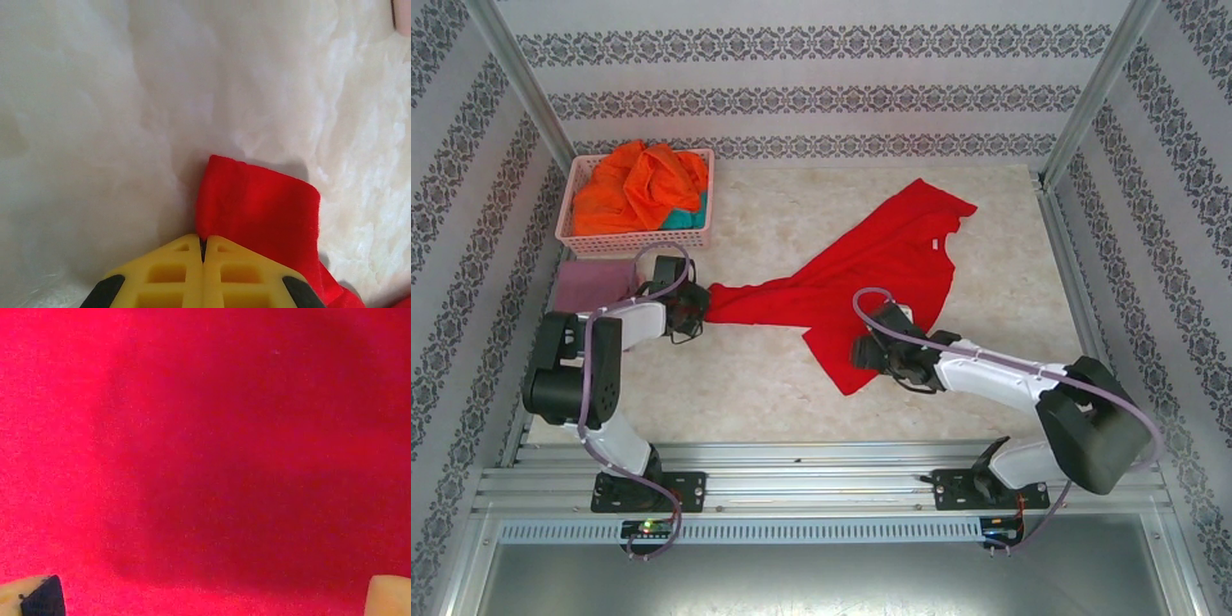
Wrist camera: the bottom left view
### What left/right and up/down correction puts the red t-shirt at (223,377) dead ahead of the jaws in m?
Right by 0.003 meters and up by 0.030 meters

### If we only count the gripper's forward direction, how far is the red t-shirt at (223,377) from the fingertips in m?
0.051 meters

